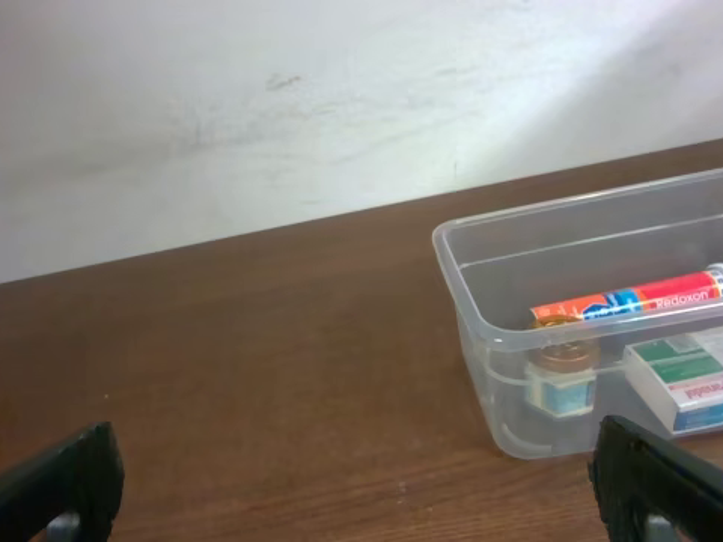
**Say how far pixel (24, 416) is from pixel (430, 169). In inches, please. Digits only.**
19.1

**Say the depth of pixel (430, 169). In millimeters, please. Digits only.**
610

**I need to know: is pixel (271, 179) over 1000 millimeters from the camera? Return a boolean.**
false

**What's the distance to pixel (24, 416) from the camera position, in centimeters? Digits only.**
39.6

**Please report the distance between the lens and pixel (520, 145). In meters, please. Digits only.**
0.602

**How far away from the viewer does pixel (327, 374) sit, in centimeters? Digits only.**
37.0

